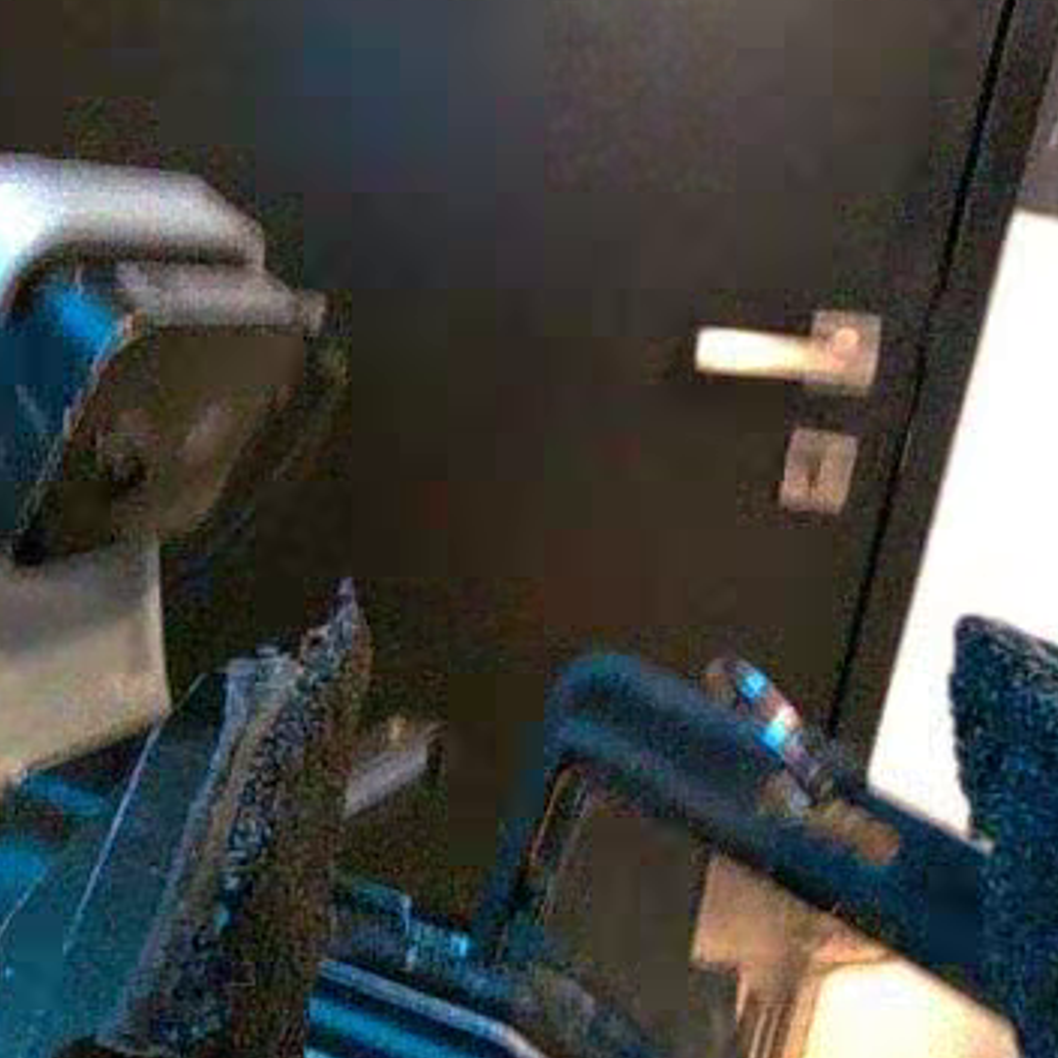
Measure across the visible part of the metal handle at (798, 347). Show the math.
Actual size ≈ 12.7 cm
Endpoints: (699, 336), (875, 356)
Size in pixels = sqrt((875 - 699)^2 + (356 - 336)^2) = 177 px
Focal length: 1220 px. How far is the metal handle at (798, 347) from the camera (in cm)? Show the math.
Depth = focal length * actual size / size in pixels = 1220 * 12.7 / 177 = 87.5 cm
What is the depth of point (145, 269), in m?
0.145
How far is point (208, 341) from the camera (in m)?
0.145
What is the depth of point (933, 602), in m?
0.928
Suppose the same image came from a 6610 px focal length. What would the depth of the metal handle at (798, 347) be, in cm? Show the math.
Depth = focal length * actual size / size in pixels = 6610 * 12.7 / 177 = 474.3 cm
